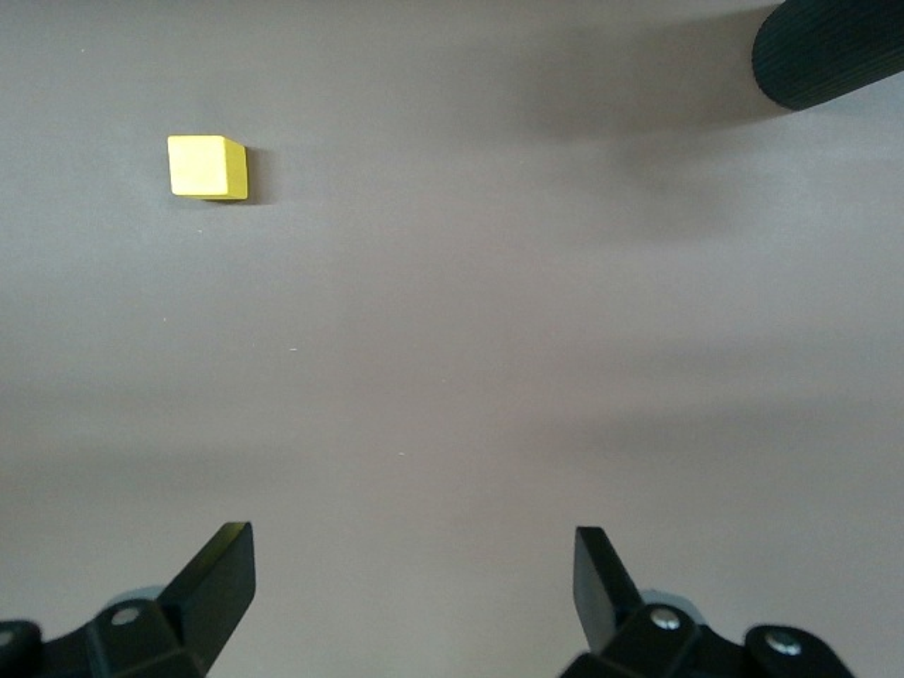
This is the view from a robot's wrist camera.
### I'd like to know the width of the yellow block. In centimetres, please.
6.4

